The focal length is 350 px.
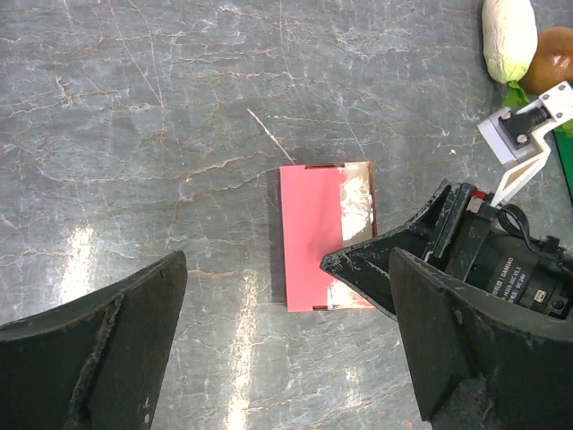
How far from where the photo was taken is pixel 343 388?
0.35 meters

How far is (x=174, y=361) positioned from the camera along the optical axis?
287mm

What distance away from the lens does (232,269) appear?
0.31m

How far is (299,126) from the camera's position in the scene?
34.4cm

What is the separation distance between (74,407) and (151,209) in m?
0.23

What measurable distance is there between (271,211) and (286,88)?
122 mm

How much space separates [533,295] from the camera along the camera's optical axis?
0.21 m

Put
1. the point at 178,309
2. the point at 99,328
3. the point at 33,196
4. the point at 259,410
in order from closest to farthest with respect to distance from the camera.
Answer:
the point at 99,328, the point at 178,309, the point at 33,196, the point at 259,410

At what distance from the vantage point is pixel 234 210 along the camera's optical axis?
31.4 centimetres

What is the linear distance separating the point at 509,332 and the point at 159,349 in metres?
0.10

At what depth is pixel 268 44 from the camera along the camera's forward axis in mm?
335

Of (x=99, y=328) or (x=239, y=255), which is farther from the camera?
(x=239, y=255)

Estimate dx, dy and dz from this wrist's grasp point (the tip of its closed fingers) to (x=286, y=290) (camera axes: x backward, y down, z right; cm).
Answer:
(-18.0, 5.1, -0.3)

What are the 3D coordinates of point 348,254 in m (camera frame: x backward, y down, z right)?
(-0.272, 0.030, 0.044)

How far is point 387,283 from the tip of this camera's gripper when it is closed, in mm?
129

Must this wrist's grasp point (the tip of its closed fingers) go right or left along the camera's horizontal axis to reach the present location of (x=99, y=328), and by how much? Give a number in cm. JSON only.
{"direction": "left", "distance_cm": 4.3}

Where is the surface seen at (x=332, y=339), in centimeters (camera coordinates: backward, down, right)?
(-34.5, 12.1, 4.0)

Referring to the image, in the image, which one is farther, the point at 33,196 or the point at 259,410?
the point at 259,410

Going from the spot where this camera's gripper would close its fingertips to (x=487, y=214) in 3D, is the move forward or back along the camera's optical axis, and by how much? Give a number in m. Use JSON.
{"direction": "forward", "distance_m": 0.071}

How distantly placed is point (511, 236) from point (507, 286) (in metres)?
0.04

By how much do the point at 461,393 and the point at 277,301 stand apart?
24.6 cm

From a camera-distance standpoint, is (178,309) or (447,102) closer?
(178,309)

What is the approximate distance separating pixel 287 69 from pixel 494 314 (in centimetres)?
31.3

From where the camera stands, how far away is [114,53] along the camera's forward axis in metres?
0.28

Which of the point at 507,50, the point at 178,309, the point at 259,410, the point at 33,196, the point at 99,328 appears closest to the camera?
the point at 99,328

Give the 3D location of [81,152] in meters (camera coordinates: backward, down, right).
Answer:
(-0.269, -0.049, -0.163)

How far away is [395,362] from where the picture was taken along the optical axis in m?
0.37
